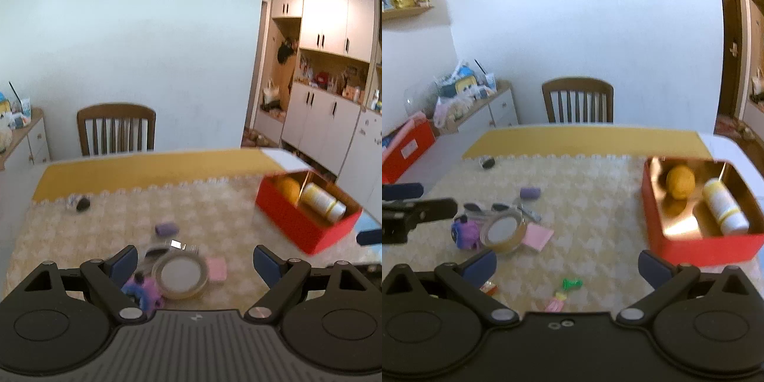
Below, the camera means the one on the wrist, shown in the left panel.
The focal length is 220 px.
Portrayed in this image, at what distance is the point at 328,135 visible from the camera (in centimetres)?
193.7

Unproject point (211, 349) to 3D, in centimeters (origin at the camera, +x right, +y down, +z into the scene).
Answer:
(0.5, 3.8, 4.3)

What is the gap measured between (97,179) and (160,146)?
890mm

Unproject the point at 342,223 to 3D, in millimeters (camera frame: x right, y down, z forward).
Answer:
(275, 57, 327)

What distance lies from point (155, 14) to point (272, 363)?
131.1cm

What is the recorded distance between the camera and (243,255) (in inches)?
13.31

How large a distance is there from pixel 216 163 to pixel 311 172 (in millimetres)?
256

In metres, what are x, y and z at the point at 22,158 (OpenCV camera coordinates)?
(-0.664, -0.133, 0.671)

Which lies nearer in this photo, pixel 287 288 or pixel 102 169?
pixel 287 288

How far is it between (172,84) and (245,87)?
19.33 inches

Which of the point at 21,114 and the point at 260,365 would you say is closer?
the point at 260,365

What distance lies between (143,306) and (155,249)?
9.2 centimetres

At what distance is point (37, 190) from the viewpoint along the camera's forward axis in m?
0.43

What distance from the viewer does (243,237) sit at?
0.37 m

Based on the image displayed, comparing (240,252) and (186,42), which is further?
(186,42)

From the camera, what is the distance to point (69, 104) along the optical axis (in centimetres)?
99.1

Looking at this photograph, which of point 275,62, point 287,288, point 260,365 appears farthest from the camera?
point 275,62

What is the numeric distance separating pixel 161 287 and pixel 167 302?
0.03 meters

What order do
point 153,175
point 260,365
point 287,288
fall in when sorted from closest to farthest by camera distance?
point 260,365
point 287,288
point 153,175

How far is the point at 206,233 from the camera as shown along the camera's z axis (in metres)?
0.38

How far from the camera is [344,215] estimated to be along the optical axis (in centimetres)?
41.2

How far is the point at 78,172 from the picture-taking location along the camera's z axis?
1.648 ft

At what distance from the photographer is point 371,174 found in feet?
5.00
